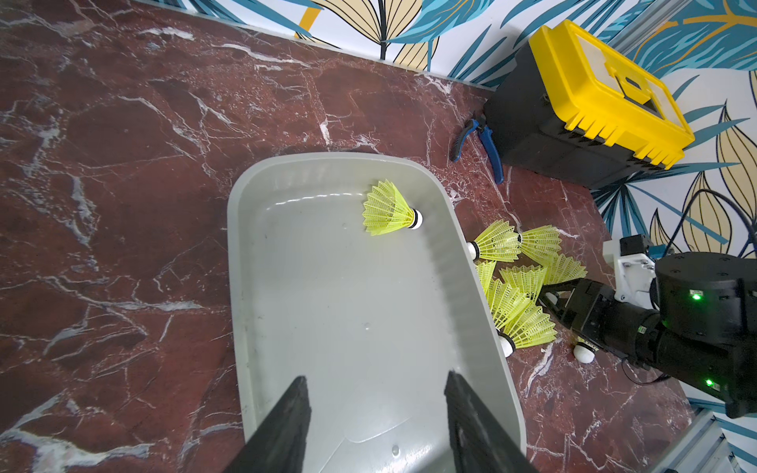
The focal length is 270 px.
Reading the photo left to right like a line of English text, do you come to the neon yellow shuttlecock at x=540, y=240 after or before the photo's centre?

After.

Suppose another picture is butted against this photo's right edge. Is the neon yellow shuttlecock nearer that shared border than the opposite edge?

Yes.

